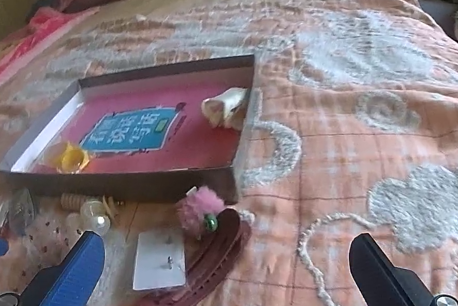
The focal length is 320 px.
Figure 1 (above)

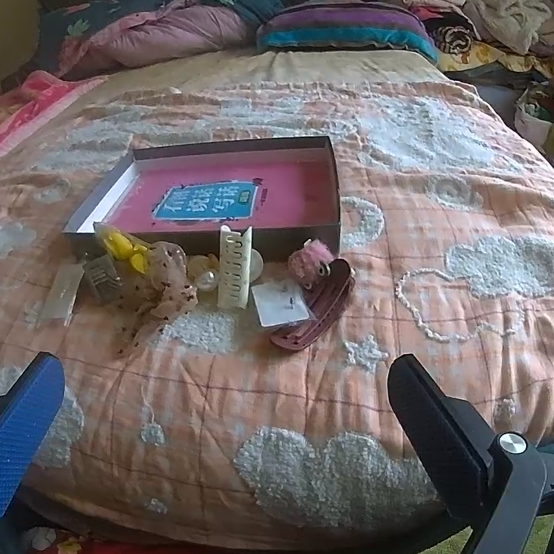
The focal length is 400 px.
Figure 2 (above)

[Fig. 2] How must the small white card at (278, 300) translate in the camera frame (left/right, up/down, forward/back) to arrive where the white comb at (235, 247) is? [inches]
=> left by 1.5 inches, up by 1.8 inches, forward by 0.3 inches
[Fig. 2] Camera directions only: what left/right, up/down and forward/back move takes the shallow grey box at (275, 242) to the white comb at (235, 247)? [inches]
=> left by 1.5 inches, down by 0.2 inches, back by 1.1 inches
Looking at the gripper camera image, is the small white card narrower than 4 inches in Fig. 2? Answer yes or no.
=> yes
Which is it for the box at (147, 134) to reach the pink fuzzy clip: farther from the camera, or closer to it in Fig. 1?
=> closer
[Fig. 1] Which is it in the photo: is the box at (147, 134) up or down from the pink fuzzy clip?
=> up
